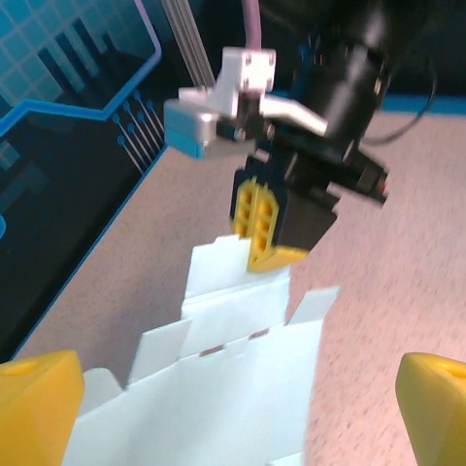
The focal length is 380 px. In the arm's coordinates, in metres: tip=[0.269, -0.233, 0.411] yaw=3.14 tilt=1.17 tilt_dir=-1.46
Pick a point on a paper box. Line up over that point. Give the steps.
Paper box: at (215, 389)
Going straight down, the gripper lands: below the image
Offset right in the image ≈ -0.068 m
Offset up in the image ≈ 0.053 m
Image right, in the arm's axes = (cos(yaw), sin(yaw)) = (cos(3.14), sin(3.14)) = (-1.000, 0.002)
Image up, in the arm's axes = (-sin(yaw), cos(yaw)) = (-0.002, -1.000)
Move = offset right * image right + offset up * image up = -0.068 * (-1.000, 0.002) + 0.053 * (-0.002, -1.000) = (0.068, -0.053) m
New position = tip + move = (0.269, -0.233) + (0.068, -0.053) = (0.337, -0.286) m
Length of the move = sqrt(0.068^2 + (-0.053)^2) = 0.086 m
Lined up to begin with (within 0.02 m)? 0.086 >= 0.02, so no
